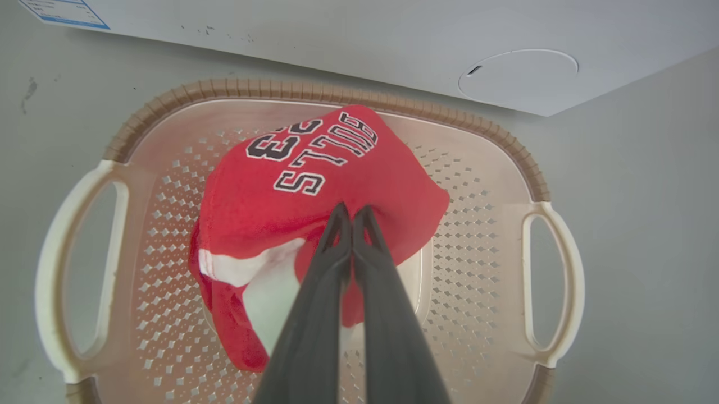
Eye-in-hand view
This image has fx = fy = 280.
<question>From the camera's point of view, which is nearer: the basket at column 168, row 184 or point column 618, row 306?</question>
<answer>basket at column 168, row 184</answer>
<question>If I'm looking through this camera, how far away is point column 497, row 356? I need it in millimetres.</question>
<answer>233</answer>
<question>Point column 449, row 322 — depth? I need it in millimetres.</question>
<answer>296</answer>
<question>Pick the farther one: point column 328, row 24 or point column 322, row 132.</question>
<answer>point column 328, row 24</answer>
